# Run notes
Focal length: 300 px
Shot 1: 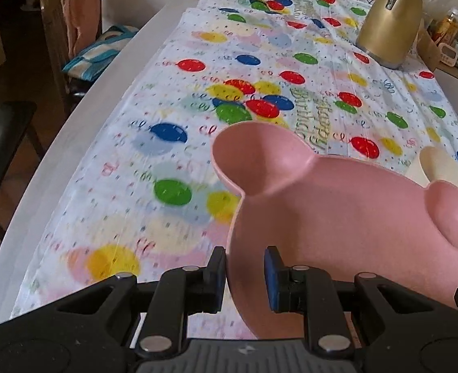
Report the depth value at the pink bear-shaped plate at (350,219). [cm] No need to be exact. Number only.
21
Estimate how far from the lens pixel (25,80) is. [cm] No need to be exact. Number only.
155
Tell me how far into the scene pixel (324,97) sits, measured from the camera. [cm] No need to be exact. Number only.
52
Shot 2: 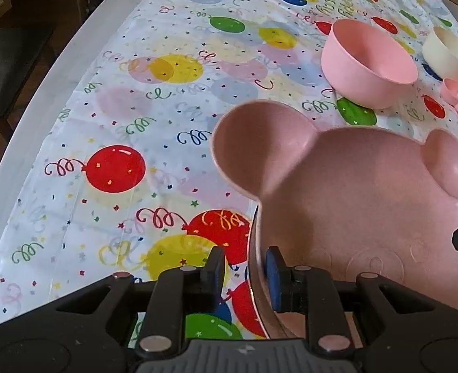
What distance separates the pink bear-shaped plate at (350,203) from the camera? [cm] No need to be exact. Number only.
21
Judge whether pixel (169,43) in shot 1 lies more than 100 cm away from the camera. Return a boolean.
false
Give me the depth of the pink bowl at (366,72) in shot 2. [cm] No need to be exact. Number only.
27
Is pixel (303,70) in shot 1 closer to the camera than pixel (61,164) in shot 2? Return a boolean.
false
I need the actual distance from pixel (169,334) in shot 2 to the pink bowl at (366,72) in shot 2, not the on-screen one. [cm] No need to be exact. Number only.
29
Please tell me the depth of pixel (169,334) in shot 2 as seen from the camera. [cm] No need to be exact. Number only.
6
